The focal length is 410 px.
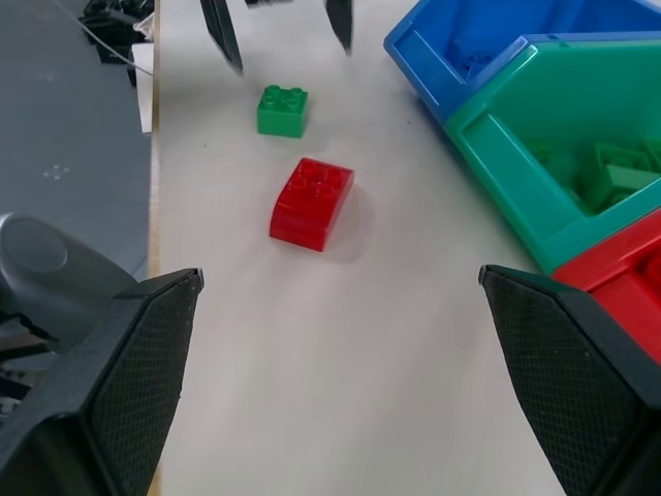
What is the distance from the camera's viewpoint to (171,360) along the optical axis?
8.0 centimetres

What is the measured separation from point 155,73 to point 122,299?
31.9cm

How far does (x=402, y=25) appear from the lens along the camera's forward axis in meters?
0.309

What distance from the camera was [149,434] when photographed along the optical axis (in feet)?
0.226

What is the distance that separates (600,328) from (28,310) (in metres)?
0.394

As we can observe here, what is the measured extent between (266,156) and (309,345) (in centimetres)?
13.9

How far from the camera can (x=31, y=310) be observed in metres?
0.333

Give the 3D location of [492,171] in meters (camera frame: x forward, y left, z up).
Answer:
(0.230, -0.095, 0.043)

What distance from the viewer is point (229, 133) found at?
287 millimetres

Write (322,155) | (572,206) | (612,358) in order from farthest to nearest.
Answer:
(322,155) → (572,206) → (612,358)

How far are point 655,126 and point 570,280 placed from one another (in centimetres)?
18.5

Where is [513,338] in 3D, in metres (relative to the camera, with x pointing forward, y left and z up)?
(0.087, -0.041, -0.020)

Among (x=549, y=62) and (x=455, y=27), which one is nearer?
(x=549, y=62)

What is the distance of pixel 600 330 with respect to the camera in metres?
0.066

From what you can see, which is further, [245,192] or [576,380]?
[245,192]

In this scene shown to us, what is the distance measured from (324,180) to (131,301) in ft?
0.543

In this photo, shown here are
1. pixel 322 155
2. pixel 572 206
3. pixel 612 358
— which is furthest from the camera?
pixel 322 155

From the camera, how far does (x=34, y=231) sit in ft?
1.096

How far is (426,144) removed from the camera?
29.2 centimetres

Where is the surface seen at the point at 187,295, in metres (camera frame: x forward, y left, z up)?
(0.090, 0.030, -0.011)

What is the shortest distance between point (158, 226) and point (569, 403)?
8.34 inches

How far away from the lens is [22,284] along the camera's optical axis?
0.318m
